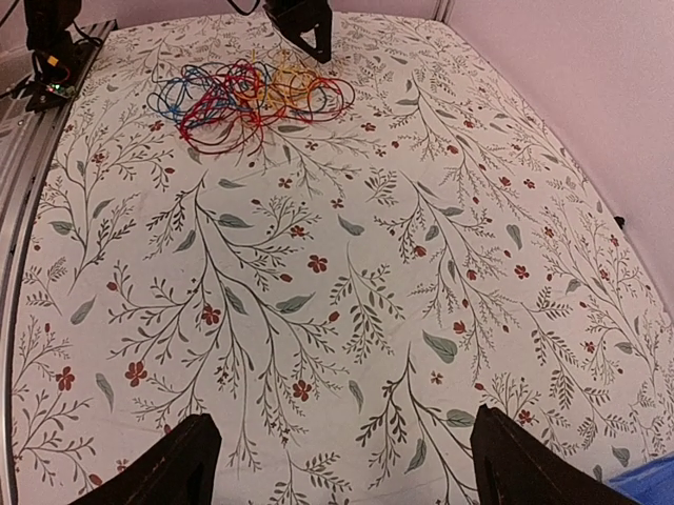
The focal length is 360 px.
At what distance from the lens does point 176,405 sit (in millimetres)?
216

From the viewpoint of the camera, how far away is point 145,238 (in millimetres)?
283

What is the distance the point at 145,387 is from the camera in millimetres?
218

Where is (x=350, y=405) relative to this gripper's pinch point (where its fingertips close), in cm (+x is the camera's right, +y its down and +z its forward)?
(0.7, 5.7, 14.3)

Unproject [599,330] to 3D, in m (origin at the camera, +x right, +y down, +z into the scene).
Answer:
(0.272, 0.084, 0.299)

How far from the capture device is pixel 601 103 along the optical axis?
0.411m

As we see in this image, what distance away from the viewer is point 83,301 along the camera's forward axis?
24.1cm

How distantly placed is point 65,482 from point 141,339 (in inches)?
5.09

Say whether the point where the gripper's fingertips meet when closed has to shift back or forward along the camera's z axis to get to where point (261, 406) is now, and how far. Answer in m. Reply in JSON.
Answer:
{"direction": "forward", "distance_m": 0.134}

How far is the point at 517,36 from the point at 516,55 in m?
0.038

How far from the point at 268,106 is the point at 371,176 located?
158 millimetres

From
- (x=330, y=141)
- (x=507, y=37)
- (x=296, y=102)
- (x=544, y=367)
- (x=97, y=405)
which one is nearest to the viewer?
(x=97, y=405)

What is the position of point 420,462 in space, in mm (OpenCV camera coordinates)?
(58, 150, 219)

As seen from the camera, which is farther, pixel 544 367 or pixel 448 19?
pixel 448 19

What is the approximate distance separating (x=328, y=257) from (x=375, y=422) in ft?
0.454

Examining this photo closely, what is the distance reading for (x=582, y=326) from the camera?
29.9 centimetres

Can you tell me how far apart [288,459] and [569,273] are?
32.9 cm

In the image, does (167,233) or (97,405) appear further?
(167,233)

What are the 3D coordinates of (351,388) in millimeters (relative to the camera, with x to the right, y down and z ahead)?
(9, 99, 244)

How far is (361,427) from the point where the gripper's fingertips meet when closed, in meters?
0.154

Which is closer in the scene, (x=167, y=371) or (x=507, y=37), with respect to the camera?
(x=167, y=371)

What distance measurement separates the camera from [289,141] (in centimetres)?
37.1

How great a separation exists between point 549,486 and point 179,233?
1.000ft

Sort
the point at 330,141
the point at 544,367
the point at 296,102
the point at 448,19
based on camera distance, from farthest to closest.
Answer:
the point at 448,19 → the point at 296,102 → the point at 330,141 → the point at 544,367

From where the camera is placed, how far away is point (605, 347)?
289 mm

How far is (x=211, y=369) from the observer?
0.235 metres

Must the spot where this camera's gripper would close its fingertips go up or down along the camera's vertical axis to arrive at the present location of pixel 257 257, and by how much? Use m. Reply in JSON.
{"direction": "up", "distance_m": 0.046}
